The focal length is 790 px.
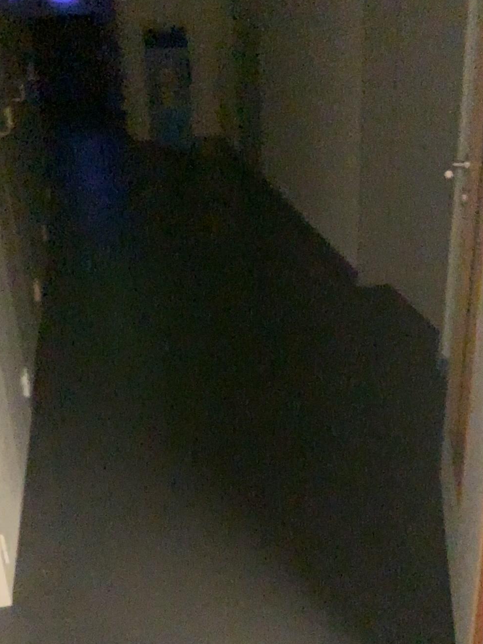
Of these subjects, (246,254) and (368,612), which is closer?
(368,612)

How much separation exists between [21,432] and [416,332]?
5.80 ft

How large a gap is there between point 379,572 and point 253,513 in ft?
1.45

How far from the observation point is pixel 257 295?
161 inches

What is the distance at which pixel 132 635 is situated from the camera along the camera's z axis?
6.34 ft

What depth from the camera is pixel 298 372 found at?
10.7ft

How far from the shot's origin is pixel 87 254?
4746 mm

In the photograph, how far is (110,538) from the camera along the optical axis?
2295mm

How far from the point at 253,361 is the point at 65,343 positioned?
0.89 meters

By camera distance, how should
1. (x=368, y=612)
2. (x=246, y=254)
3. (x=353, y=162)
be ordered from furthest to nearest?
(x=246, y=254) → (x=353, y=162) → (x=368, y=612)

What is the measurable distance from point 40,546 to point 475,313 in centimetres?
143

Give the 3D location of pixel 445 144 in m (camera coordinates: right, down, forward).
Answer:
(0.83, -0.72, 3.21)

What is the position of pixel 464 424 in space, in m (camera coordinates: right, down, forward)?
(0.43, 0.20, 1.51)

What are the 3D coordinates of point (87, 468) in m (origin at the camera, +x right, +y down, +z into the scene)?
(-0.52, 0.49, 2.65)

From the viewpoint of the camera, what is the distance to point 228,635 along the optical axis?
192cm

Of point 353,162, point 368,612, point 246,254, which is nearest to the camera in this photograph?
point 368,612

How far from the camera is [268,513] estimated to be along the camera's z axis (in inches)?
93.7

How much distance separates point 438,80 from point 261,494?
1.85 m

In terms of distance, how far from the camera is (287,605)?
201 cm

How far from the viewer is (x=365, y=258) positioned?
424 cm

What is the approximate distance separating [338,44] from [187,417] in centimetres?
221

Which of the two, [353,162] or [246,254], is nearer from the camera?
[353,162]
